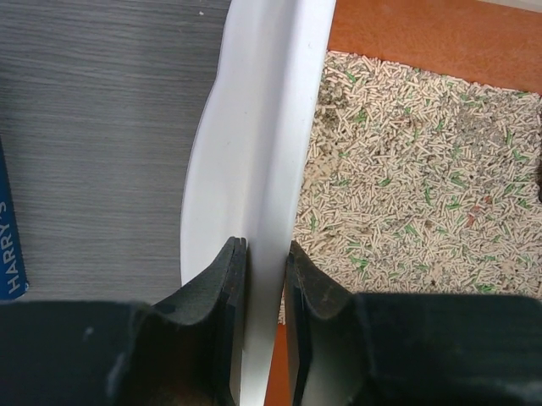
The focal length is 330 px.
Question: Tell me the distance between the camera and the spot at column 122, row 276.
Answer: 28.5 centimeters

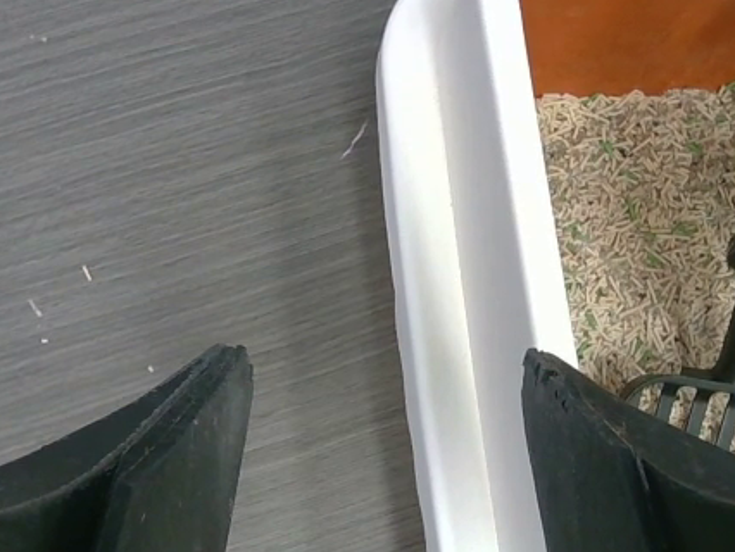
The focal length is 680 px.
Question: Tell me the distance between the camera and the spot at column 264, row 456.
Answer: 34.2 centimeters

